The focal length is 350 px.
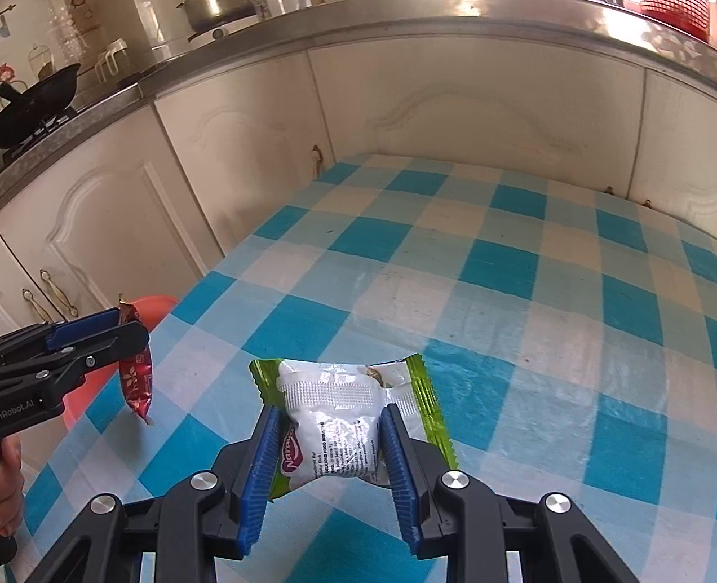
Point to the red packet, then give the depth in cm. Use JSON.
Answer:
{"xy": [138, 378], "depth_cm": 17.5}

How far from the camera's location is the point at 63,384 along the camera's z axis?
4.24 inches

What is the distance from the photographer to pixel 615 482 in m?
0.121

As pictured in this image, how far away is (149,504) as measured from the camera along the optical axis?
0.203 feet

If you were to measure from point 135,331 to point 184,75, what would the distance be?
0.537 meters

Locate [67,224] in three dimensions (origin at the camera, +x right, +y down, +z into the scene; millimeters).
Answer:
(-551, -148, 485)

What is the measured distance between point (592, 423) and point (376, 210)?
10.12 inches

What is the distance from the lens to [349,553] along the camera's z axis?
0.123 meters

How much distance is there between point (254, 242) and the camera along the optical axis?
321 mm

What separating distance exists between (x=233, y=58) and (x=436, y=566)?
601 mm

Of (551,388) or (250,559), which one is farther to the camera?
(551,388)

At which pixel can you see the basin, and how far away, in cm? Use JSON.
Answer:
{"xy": [153, 307], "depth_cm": 42.5}

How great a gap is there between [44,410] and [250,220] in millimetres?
649

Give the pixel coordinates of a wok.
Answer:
[31, 107]

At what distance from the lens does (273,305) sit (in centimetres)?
25.2

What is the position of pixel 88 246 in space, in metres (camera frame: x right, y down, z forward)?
(-0.533, -0.107, 0.538)

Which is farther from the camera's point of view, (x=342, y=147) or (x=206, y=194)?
(x=206, y=194)

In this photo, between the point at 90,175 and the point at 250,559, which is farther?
the point at 90,175

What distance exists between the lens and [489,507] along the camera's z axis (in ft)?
0.206

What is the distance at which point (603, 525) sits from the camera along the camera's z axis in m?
0.107
